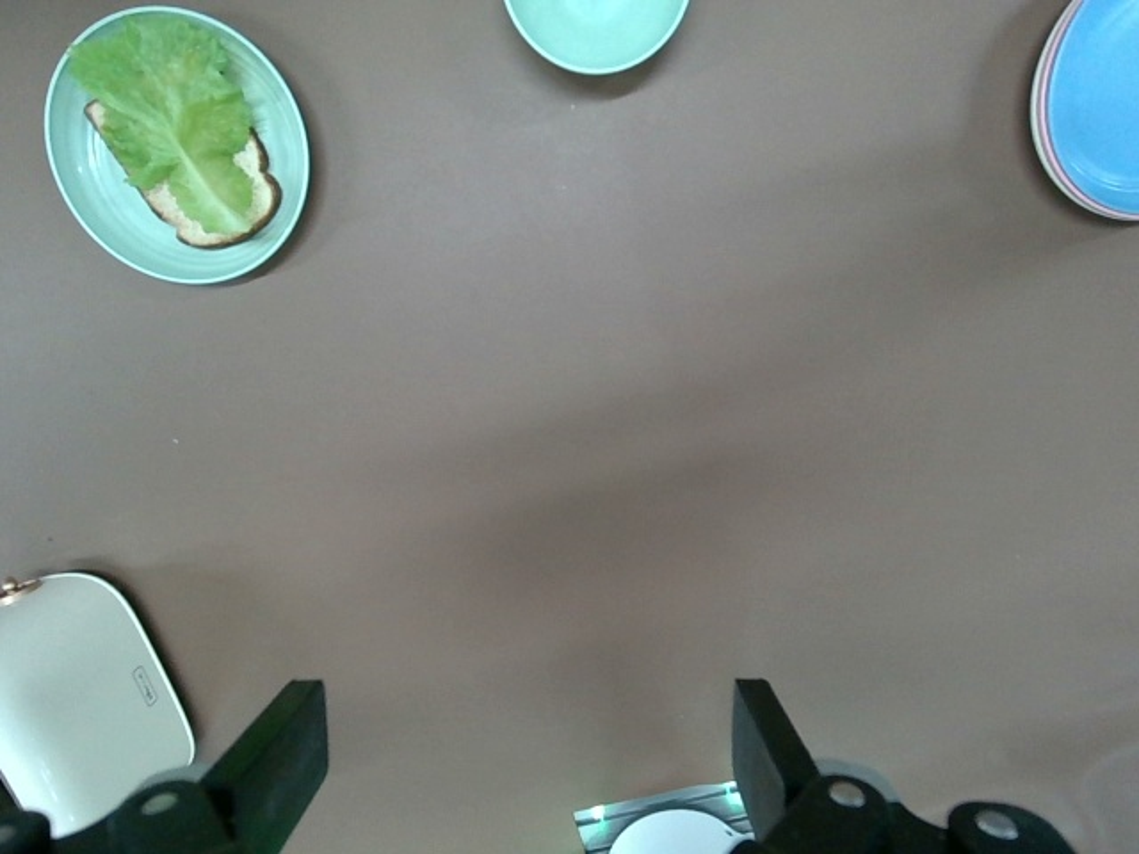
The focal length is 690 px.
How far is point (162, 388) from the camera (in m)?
0.592
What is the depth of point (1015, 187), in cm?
55.6
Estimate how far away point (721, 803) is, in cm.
70.1
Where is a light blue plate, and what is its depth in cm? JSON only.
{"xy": [591, 36], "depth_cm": 51.3}
